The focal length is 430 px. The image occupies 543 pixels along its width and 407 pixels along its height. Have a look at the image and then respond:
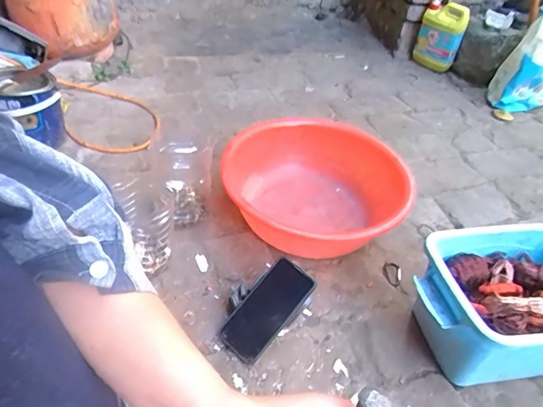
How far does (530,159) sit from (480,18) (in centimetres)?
53.0

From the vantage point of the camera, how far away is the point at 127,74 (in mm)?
1343

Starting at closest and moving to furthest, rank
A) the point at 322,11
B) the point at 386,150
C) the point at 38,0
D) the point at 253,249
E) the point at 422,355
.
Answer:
the point at 422,355 < the point at 253,249 < the point at 386,150 < the point at 38,0 < the point at 322,11

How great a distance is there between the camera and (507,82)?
1.308 meters

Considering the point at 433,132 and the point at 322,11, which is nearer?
the point at 433,132

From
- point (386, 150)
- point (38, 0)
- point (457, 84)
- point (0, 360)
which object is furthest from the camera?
point (457, 84)

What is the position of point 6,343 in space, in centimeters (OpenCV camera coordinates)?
(-14.7, 7.7, 23.6)

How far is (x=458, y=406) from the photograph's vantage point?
24.77 inches

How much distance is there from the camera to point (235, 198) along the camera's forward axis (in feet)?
2.484

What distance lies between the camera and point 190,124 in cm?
111.4

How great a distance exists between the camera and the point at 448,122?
123.4 cm

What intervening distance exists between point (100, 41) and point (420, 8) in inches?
40.68

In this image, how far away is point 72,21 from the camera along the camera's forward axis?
4.042 ft

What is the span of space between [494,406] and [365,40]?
4.449 ft

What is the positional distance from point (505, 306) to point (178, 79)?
3.575 feet

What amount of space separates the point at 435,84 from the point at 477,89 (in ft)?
0.416

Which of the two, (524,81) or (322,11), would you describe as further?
(322,11)

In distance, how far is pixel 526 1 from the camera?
1.448 metres

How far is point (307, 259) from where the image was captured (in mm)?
835

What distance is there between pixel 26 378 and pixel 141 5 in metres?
1.684

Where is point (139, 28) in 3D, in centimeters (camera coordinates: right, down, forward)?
(-51.3, -67.8, 164.4)

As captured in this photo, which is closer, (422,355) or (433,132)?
(422,355)

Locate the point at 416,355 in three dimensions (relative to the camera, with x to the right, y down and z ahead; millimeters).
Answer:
(224, 234, 690)
